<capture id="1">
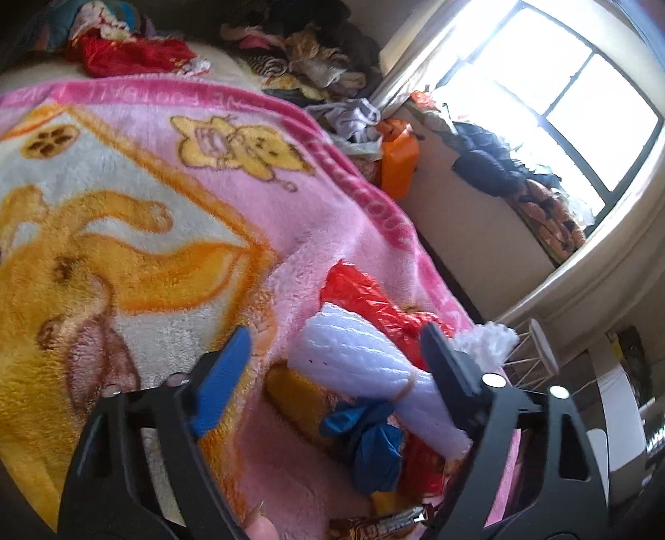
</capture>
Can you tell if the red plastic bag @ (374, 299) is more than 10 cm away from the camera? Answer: yes
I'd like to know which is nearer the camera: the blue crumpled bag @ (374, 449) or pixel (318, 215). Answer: the blue crumpled bag @ (374, 449)
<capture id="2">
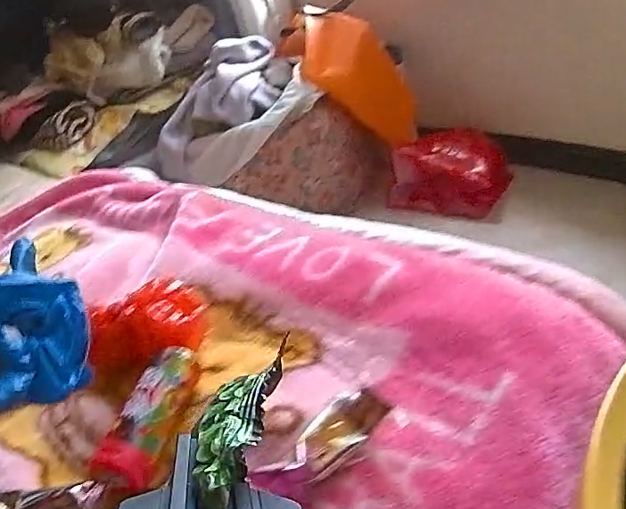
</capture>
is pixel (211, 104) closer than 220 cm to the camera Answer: yes
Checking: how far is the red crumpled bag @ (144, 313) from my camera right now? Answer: 34.3 cm
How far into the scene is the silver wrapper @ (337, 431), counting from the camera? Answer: 25.7 cm
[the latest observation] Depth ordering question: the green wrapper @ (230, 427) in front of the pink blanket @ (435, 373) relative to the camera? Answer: yes
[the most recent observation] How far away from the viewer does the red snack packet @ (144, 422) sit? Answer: 27.3 cm
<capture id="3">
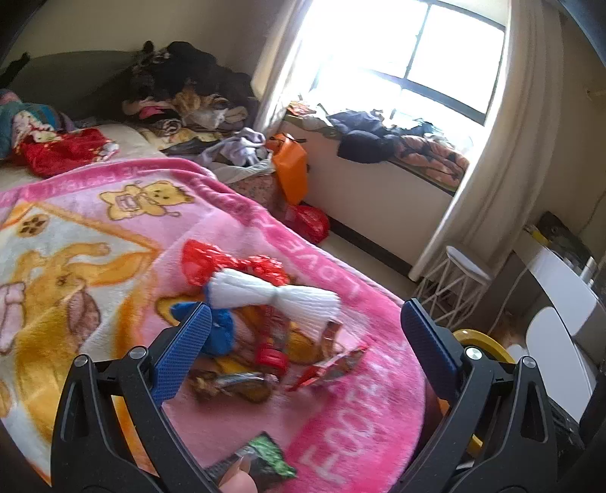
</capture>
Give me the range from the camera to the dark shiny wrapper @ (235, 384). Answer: 16.9 cm
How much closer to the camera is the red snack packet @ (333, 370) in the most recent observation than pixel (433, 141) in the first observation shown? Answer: 115.8 cm
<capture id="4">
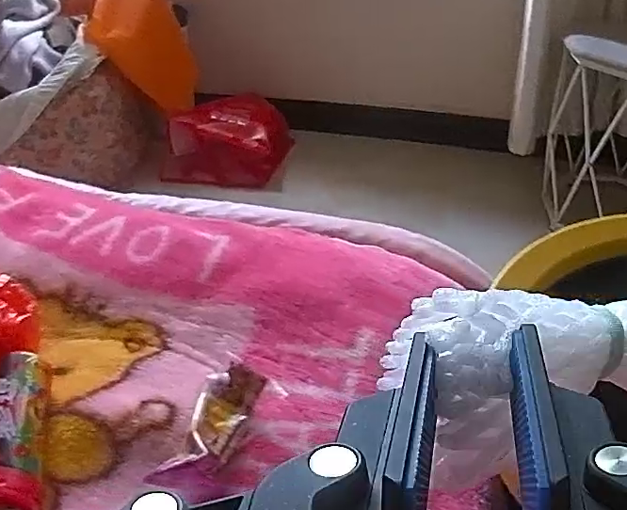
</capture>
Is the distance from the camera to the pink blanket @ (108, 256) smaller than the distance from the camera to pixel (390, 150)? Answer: yes
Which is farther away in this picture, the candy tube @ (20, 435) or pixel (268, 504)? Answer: the candy tube @ (20, 435)
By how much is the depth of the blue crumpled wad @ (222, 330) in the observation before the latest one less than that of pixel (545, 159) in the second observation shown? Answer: 129.8 cm
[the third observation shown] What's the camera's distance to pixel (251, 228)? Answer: 40.6 cm
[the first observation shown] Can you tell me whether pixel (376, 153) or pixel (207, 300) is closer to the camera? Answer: pixel (207, 300)
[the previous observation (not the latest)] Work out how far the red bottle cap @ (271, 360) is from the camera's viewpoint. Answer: 20.3 cm
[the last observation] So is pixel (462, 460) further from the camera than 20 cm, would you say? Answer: no
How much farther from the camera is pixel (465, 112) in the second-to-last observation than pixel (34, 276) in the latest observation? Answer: 109.5 cm
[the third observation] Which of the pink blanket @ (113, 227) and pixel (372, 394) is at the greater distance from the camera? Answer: the pink blanket @ (113, 227)
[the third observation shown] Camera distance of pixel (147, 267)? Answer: 26.5 cm
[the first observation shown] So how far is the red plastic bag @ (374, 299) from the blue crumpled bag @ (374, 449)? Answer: 11.3 cm
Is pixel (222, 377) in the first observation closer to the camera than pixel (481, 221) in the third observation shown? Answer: yes
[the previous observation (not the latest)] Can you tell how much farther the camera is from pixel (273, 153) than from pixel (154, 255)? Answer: 120.1 cm
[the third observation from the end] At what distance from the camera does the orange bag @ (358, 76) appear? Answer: 145.7 cm
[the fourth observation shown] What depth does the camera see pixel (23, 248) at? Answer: 38.6 cm
